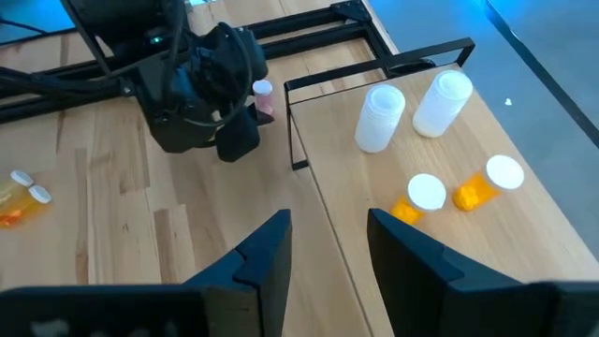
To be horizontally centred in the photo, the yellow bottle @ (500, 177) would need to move left.
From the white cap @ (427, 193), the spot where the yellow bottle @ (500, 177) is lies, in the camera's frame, 5.4 cm right, 1.1 cm up and 0.4 cm forward.
